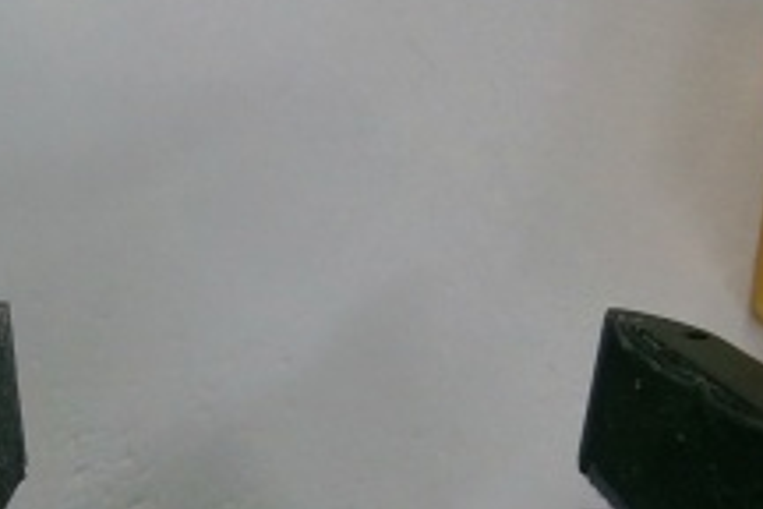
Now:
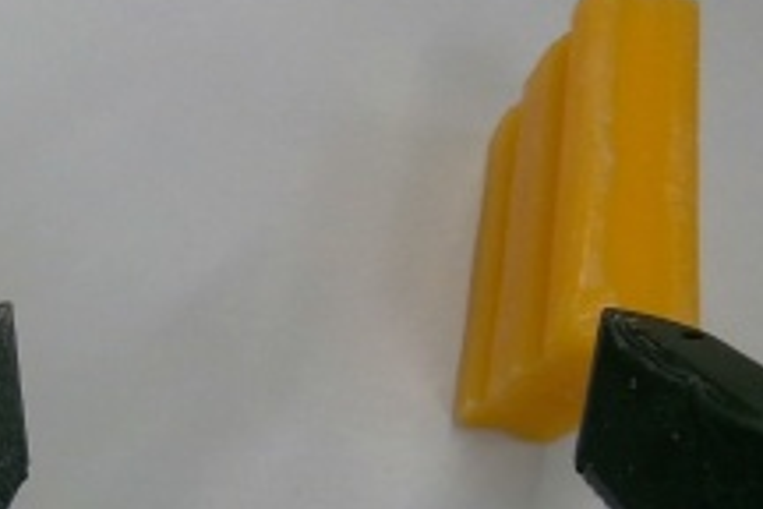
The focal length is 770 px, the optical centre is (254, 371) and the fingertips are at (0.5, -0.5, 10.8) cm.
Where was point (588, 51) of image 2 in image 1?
out of view
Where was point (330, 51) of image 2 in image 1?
out of view
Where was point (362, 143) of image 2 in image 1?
[638, 3]
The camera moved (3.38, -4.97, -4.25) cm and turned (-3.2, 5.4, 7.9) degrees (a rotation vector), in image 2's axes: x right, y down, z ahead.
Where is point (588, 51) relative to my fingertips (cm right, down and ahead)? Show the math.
Same point in image 1: out of view, so can't triangulate
Estimated depth ≈ 18.8 cm
Right of the camera = (x - centre x) · depth / focal length = (588 - 254) · 18.8 / 770 = 8.2 cm
Down from the camera = (y - centre y) · depth / focal length = (51 - 371) · 18.8 / 770 = -7.8 cm
From the fingertips = (right, down, depth) - fingertips = (8.2, -7.8, 18.8) - (0.5, -0.5, 10.8) = (7.7, -7.3, 8.0) cm
Between the fingers? no
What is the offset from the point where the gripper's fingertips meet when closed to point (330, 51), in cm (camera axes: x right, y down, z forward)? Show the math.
Same point in image 1: out of view, so can't triangulate
Estimated depth ≈ 26.4 cm
Right of the camera = (x - centre x) · depth / focal length = (330 - 254) · 26.4 / 770 = 2.6 cm
Down from the camera = (y - centre y) · depth / focal length = (51 - 371) · 26.4 / 770 = -11.0 cm
From the fingertips = (right, down, depth) - fingertips = (2.6, -11.0, 26.4) - (0.5, -0.5, 10.8) = (2.1, -10.5, 15.6) cm
Between the fingers? no
